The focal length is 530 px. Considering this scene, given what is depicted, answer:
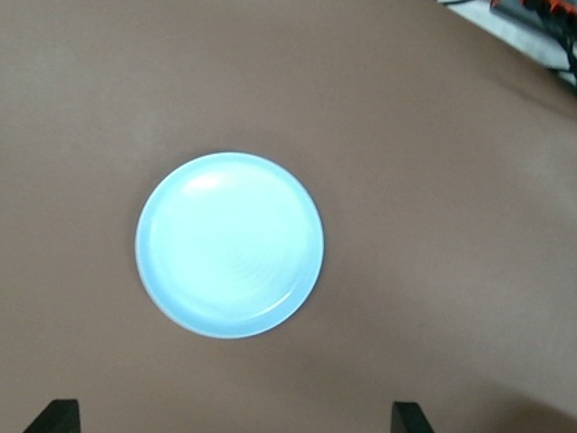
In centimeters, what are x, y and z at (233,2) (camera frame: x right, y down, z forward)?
(-5.6, -21.6, 53.6)

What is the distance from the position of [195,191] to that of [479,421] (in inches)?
15.44

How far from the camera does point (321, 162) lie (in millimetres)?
548

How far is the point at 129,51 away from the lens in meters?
0.527

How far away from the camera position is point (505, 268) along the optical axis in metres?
0.569

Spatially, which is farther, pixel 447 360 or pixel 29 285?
pixel 447 360

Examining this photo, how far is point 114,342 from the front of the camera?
53.3 cm

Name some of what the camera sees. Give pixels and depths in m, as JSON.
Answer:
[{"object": "blue plate", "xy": [232, 243], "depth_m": 0.535}]

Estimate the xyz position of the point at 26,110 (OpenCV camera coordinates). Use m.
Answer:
(-0.262, -0.106, 0.519)

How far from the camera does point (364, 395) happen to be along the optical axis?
559 mm

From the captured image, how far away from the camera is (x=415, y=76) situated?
0.555 meters

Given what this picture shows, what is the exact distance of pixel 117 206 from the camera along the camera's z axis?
530mm

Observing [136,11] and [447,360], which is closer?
[136,11]

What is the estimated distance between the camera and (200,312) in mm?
533

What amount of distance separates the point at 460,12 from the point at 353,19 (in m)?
0.114

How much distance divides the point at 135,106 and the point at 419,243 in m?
0.325

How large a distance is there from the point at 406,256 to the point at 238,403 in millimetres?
234
